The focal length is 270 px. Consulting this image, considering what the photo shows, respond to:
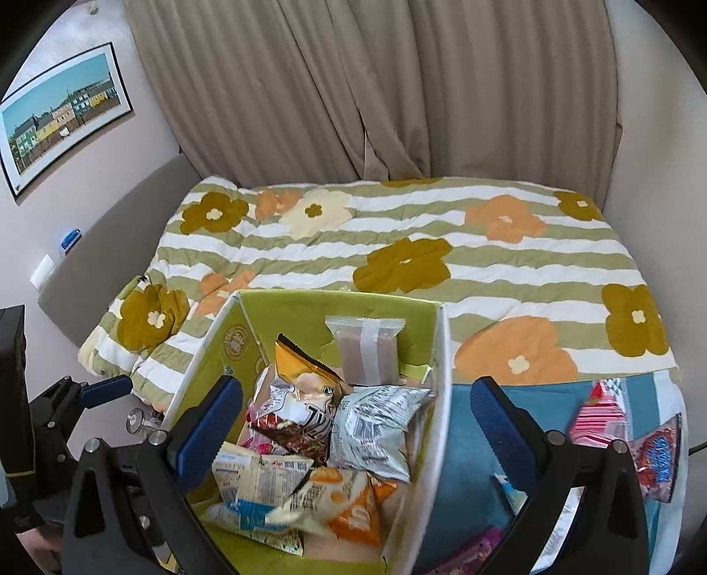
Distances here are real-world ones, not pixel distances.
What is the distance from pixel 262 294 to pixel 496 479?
0.34 meters

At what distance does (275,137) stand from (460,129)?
84.8 cm

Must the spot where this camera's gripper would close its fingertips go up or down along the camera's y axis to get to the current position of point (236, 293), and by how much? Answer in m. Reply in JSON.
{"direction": "up", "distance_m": 0.049}

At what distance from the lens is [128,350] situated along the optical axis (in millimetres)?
622

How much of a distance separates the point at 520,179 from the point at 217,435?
1.36 meters

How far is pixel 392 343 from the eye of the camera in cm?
27.9

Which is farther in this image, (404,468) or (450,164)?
(450,164)

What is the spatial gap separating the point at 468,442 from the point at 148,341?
87.5 cm

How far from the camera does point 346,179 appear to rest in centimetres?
121.2

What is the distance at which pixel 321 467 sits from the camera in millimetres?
227

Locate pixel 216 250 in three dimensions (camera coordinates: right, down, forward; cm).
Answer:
(-49.5, -18.8, 87.2)

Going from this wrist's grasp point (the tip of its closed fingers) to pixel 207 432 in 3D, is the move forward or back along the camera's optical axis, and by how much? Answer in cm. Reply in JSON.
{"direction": "back", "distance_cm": 5.6}

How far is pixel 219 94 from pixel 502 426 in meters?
1.49

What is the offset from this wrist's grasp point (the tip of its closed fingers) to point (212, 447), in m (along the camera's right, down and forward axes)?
(-0.050, 0.012, -0.055)

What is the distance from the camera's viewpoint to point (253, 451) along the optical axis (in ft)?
0.81

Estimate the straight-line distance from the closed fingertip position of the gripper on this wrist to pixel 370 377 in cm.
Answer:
17.7

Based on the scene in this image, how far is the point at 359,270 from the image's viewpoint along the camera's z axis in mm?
737

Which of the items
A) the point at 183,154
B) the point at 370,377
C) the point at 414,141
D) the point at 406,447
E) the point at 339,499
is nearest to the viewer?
the point at 339,499

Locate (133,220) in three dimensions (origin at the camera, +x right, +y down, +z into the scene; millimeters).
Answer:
(-959, -355, 843)

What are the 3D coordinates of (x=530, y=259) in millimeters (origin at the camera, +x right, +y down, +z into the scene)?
(491, -122, 644)

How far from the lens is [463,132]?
89.3 centimetres

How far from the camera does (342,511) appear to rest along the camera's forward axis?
17.3 cm

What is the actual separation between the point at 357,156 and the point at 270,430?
114.7 centimetres

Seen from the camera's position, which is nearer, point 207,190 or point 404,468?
point 404,468

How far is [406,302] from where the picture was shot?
26.4 cm

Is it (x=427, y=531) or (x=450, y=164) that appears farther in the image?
(x=450, y=164)

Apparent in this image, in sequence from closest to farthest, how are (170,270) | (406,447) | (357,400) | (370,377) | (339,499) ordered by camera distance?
(339,499) < (406,447) < (357,400) < (370,377) < (170,270)
